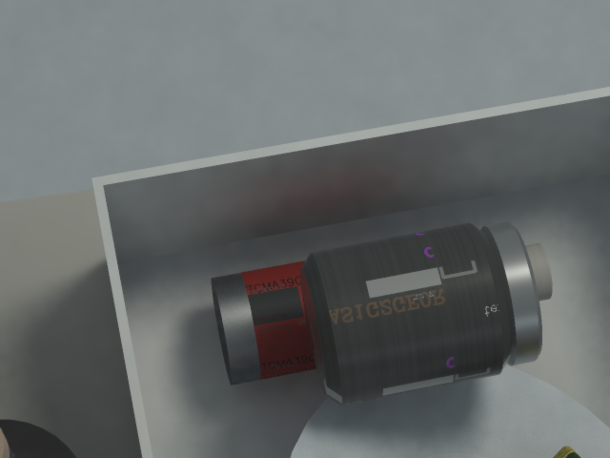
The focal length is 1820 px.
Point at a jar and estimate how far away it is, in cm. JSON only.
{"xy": [420, 310], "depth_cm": 82.8}
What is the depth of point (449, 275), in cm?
83.2
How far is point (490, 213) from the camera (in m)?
0.999
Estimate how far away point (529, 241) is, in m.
0.994
